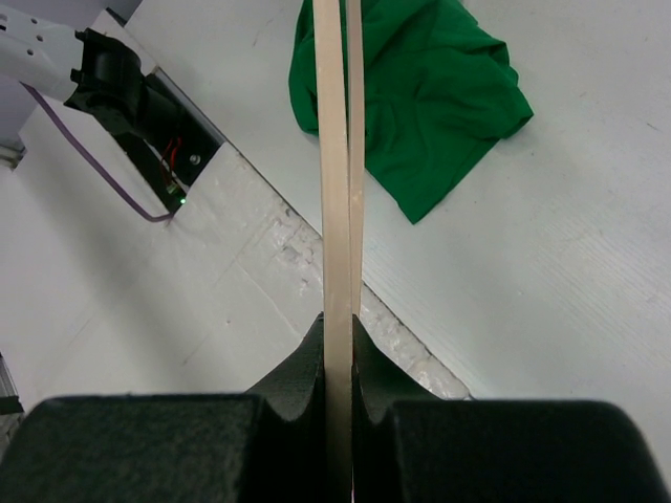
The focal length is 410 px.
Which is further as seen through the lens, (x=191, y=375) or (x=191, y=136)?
(x=191, y=136)

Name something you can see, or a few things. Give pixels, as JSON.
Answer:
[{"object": "stiff wooden hanger", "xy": [333, 157]}]

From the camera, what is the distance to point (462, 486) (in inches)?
1.18

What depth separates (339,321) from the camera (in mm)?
97

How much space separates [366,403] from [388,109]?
380 mm

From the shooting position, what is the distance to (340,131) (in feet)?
0.325

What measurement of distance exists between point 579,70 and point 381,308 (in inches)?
11.43

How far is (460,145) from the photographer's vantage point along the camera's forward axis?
390mm

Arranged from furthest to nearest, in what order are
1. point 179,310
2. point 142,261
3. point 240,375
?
point 142,261 → point 179,310 → point 240,375

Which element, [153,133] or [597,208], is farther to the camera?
[153,133]

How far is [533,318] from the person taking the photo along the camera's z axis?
1.186 ft

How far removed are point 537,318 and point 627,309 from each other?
69mm

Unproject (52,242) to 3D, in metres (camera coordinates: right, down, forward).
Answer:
(-0.459, -0.024, 0.643)

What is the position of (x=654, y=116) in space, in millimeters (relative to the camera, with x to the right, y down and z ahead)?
(266, -121, 348)

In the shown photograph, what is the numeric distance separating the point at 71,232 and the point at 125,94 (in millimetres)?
284

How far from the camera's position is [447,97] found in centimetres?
37.3

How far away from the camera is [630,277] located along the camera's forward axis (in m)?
0.337

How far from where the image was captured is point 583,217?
0.358 metres
